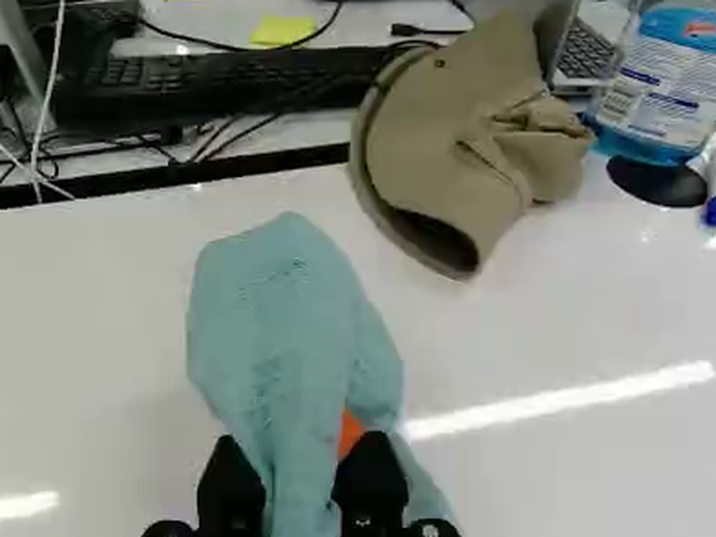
The extra depth of the keyboard seen at (225, 84) over the pale green towel seen at (291, 322) is 333 millimeters.
The camera's distance to the tan cap seen at (470, 139) comes out to 422 millimeters.
The camera is separated from the spot at pixel (417, 117) by 467 millimeters.
Relative to the camera, the spot at pixel (457, 393) sits at a depth of 274 millimeters.
The distance between the lens and the spot at pixel (302, 132) is 476 millimeters.
The camera's distance to the spot at pixel (212, 165) comes out to 426 millimeters.
Seen from the camera, of the spot at pixel (167, 176) and the spot at pixel (481, 105) the further one is the spot at pixel (481, 105).
The picture puts the spot at pixel (627, 346) at a depth of 317 millimeters.
